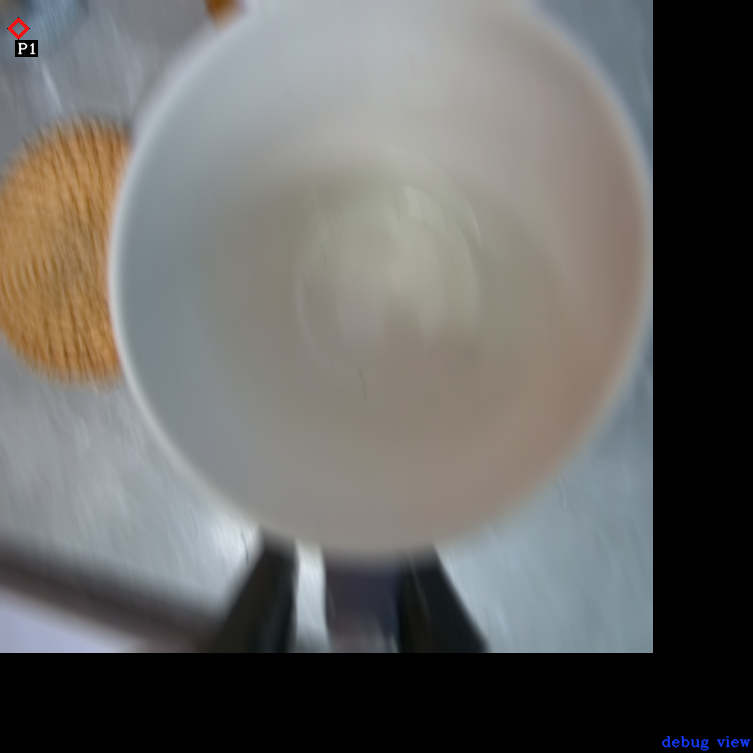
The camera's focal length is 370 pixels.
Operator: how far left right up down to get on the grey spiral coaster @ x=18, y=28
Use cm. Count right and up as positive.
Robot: [-15.4, 12.5]
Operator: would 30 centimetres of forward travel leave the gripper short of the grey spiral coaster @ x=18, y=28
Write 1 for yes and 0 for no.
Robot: 0
